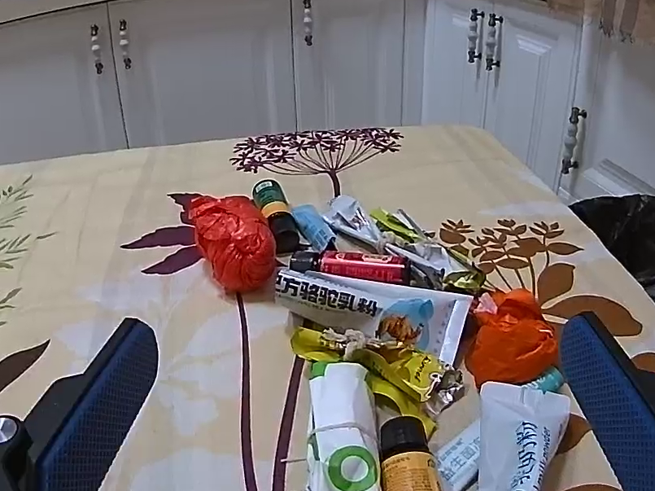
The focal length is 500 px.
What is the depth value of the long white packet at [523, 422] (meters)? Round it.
about 0.18 m
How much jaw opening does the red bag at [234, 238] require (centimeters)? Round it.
about 4 cm
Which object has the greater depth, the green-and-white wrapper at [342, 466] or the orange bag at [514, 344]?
the orange bag
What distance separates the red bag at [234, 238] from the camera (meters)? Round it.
about 0.28 m
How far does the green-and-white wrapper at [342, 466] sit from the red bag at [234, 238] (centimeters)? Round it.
about 15 cm
